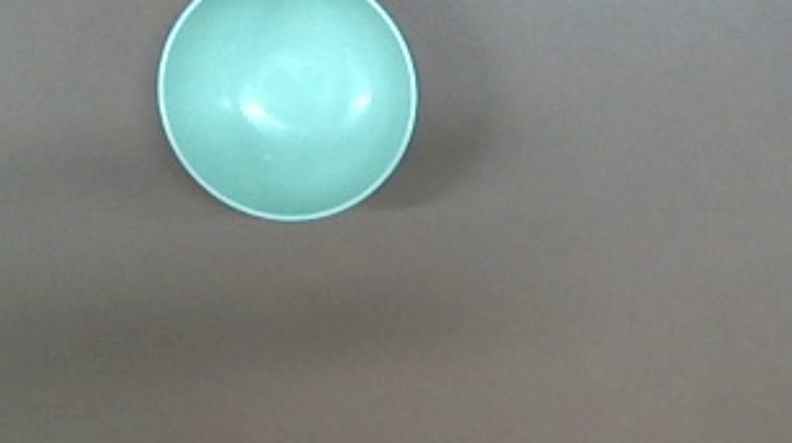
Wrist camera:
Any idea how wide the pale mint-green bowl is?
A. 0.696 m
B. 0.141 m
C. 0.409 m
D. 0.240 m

B.

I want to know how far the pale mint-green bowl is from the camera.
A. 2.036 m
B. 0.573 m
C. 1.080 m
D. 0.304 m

B.

